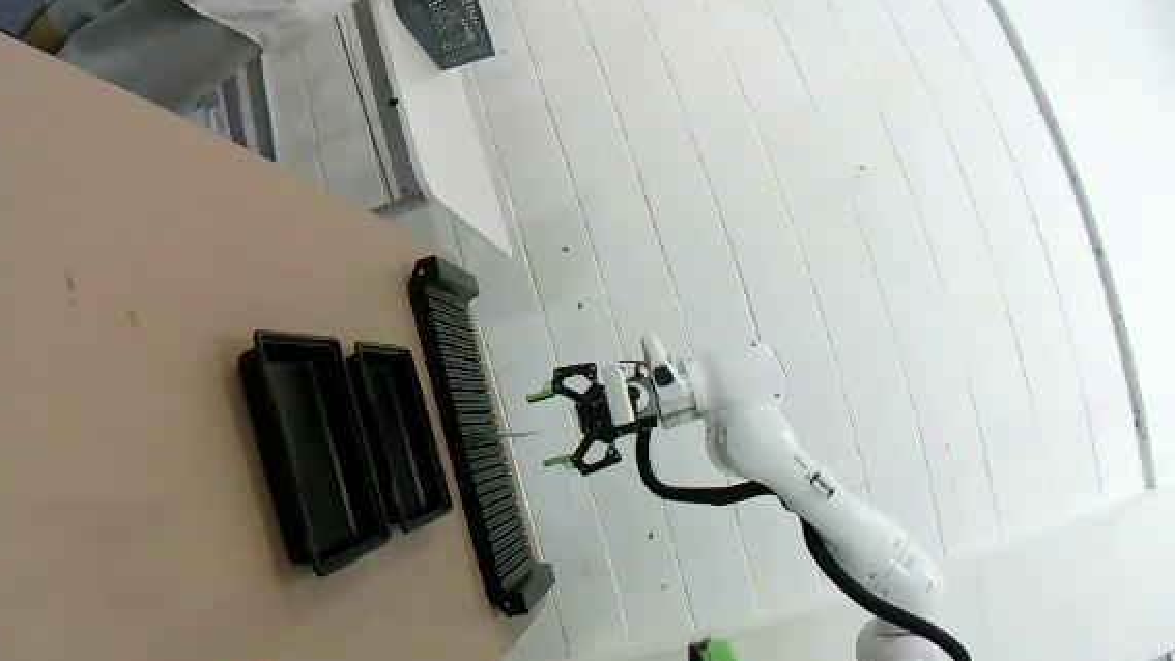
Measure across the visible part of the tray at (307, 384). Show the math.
Actual size ≈ 19.1 cm
Opposite edges: (283, 334), (343, 566)
Apparent size = √((343 - 283)² + (566 - 334)²) = 240 px
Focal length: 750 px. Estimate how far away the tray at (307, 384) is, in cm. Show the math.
Depth = focal length × actual size / apparent size = 750 × 19.1 / 240 = 59.7 cm
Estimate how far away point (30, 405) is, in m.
0.343
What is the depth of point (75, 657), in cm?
33.0
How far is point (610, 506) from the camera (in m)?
2.122
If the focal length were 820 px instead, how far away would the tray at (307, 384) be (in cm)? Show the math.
Depth = focal length × actual size / apparent size = 820 × 19.1 / 240 = 65.3 cm
